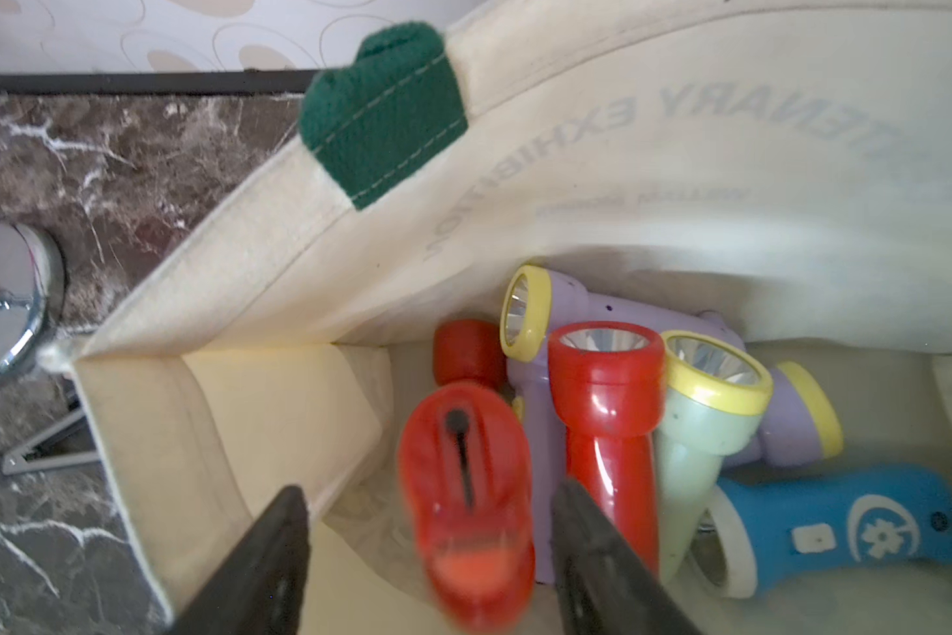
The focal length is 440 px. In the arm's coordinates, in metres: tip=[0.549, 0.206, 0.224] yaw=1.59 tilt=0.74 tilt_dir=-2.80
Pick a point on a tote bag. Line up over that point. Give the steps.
Tote bag: pixel (279, 249)
Going straight down, the gripper lands at: (518, 414)
Gap right in the image: about -0.040 m
Gap up in the image: about 0.055 m
Image right, in the arm's axes = (cos(yaw), sin(yaw)) = (cos(1.59), sin(1.59)) = (-0.019, 1.000)
Image up, in the arm's axes = (-sin(yaw), cos(yaw)) = (-1.000, -0.019)
Move = gap right * image right + gap up * image up = -0.040 * (-0.019, 1.000) + 0.055 * (-1.000, -0.019) = (-0.054, -0.041) m
New position = tip + move = (0.549, 0.206) + (-0.054, -0.041) = (0.495, 0.165) m
Length of the move = sqrt((-0.054)^2 + (-0.041)^2) = 0.068 m
Lined up before the move (within 0.02 m)? 0.068 >= 0.02, so no
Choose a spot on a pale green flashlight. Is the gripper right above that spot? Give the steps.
Pale green flashlight: pixel (694, 431)
Going straight down, the gripper lands at: (518, 414)
Gap right in the image: about 0.079 m
Gap up in the image: about 0.004 m
Image right, in the arm's axes = (cos(yaw), sin(yaw)) = (cos(1.59), sin(1.59)) = (-0.019, 1.000)
Image up, in the arm's axes = (-sin(yaw), cos(yaw)) = (-1.000, -0.019)
Move = gap right * image right + gap up * image up = 0.079 * (-0.019, 1.000) + 0.004 * (-1.000, -0.019) = (-0.006, 0.079) m
New position = tip + move = (0.549, 0.206) + (-0.006, 0.079) = (0.543, 0.285) m
Length of the move = sqrt((-0.006)^2 + 0.079^2) = 0.079 m
Lined up (within 0.02 m)? 0.079 >= 0.02, so no
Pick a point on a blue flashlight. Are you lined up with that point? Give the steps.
Blue flashlight: pixel (848, 519)
Going straight down, the gripper lands at: (518, 414)
Gap right in the image: about 0.151 m
Gap up in the image: about -0.035 m
Image right, in the arm's axes = (cos(yaw), sin(yaw)) = (cos(1.59), sin(1.59)) = (-0.019, 1.000)
Image up, in the arm's axes = (-sin(yaw), cos(yaw)) = (-1.000, -0.019)
Move = gap right * image right + gap up * image up = 0.151 * (-0.019, 1.000) + (-0.035) * (-1.000, -0.019) = (0.032, 0.152) m
New position = tip + move = (0.549, 0.206) + (0.032, 0.152) = (0.581, 0.358) m
Length of the move = sqrt(0.032^2 + 0.152^2) = 0.155 m
Lined up (within 0.02 m)? 0.155 >= 0.02, so no
